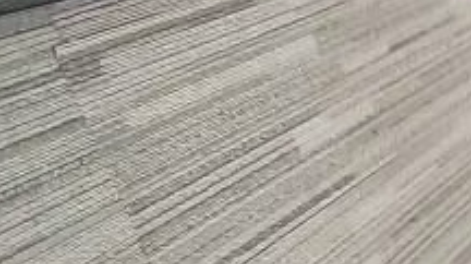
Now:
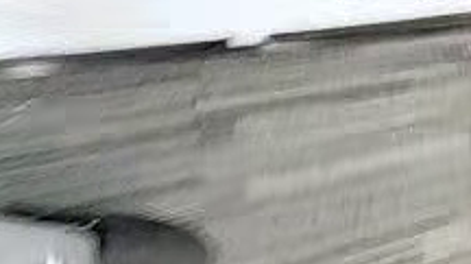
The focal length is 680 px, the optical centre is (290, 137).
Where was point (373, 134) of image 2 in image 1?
[230, 46]
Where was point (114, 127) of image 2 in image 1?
out of view
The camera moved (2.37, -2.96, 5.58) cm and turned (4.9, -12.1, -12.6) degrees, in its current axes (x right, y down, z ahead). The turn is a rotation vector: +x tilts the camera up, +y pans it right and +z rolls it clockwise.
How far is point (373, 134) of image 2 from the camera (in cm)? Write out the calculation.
Match in image 1: (230, 46)
Lens distortion: small
Without the rotation = (230, 46) rotated by (-4.9, 12.1, 12.6) degrees = (388, 109)
Parallax in y = 109 − 134 = -25 px
Pixels from centre = 109 − 137 = -28 px
Depth = (focal length × move down − pixels from centre × move ahead) ÷ parallax = (680 × (-2.96) − (-28) × 5.58) ÷ (-25) = (-2012.8 − (-156.24)) ÷ (-25) = -1856.56 ÷ (-25) = 74.3 cm
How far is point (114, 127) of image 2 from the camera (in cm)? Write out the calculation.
Match in image 1: out of view, so can't triangulate
Depth by eye ≈ 60.2 cm
